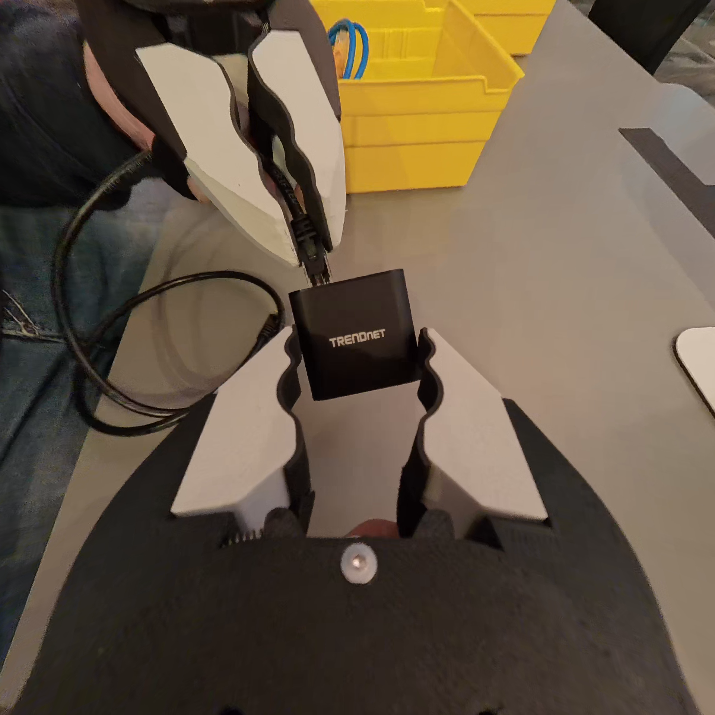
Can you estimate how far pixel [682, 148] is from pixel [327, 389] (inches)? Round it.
24

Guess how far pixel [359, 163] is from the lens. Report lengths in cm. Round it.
30

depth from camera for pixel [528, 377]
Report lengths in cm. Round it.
24

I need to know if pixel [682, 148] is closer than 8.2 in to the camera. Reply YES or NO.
NO.

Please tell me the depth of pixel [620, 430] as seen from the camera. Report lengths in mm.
217

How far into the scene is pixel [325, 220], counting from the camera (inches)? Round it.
5

